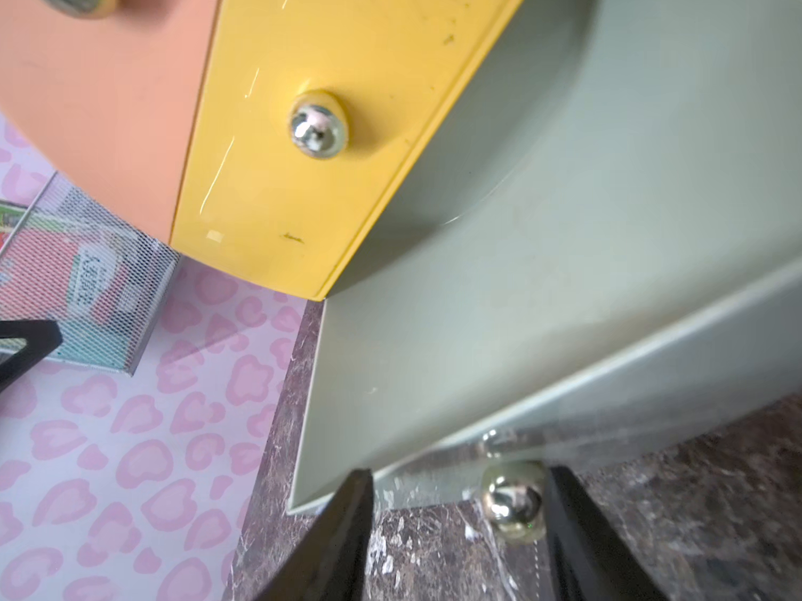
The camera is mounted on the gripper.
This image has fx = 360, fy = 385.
Question: Align with the metal knob at (514, 500): left or right? Use a full sentence.
Answer: In the photo, the metal knob at (514, 500) is found to the right of the gripper.

Question: Which one, up or down in the camera frame, makes the tool point straight at the metal knob at (514, 500)? Use a full sentence.
Answer: Seen from the hand camera, aiming at the metal knob at (514, 500) calls for a shift down.

